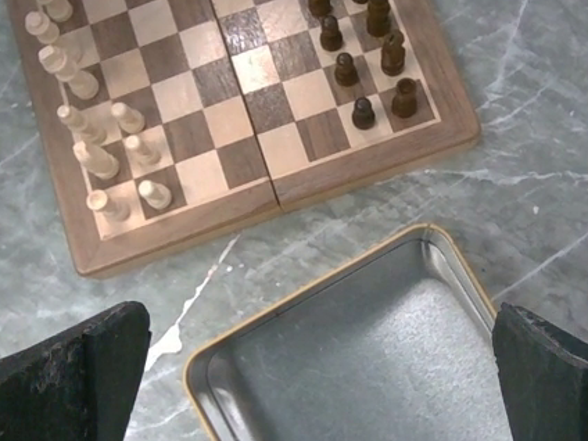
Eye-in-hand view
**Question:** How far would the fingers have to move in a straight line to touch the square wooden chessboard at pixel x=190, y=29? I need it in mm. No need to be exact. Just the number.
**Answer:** 339

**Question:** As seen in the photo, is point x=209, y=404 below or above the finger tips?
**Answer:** below

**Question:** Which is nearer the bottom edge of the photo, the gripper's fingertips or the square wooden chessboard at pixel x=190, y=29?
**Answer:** the gripper's fingertips

